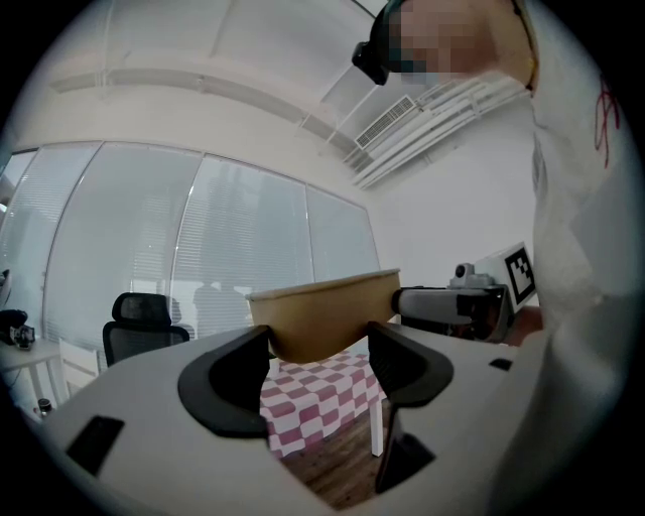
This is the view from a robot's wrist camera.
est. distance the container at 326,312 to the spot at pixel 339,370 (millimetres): 754
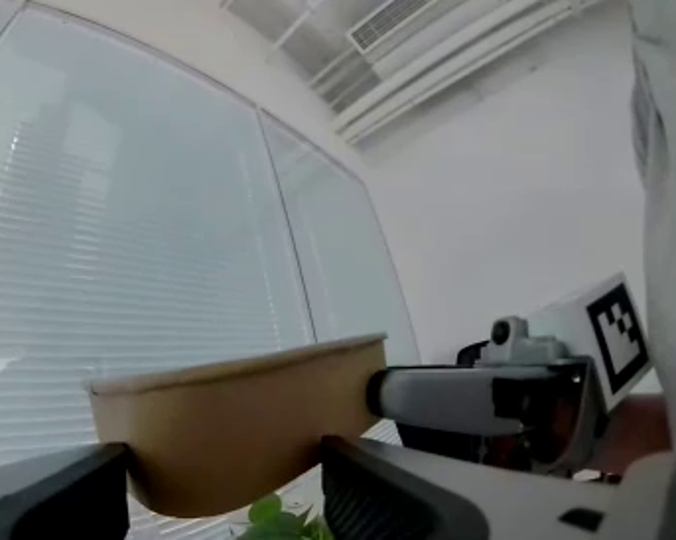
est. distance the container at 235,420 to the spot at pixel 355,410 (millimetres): 55
